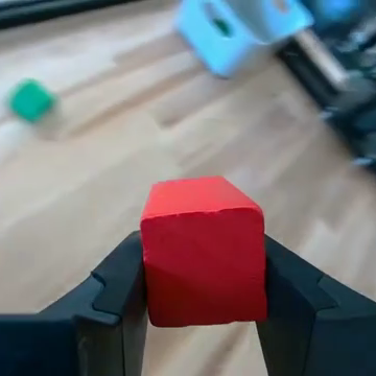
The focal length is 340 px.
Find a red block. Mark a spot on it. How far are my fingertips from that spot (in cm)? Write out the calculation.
Where the fingertips would meet: at (199, 250), depth ~ 11.0 cm
Red block: at (203, 260), depth ~ 8.1 cm
Ahead = object depth - fingertip depth = 8.1 - 11.0 = -2.9 cm
Right of the fingertips ~ -0.1 cm
Down from the fingertips ~ -0.2 cm
Distance = sqrt(ahead**2 + right**2 + down**2) = sqrt((-2.9)**2 + (-0.1)**2 + (-0.2)**2) = 2.9 cm
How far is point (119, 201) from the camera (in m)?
0.343
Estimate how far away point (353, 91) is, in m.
0.640
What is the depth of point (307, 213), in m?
0.477
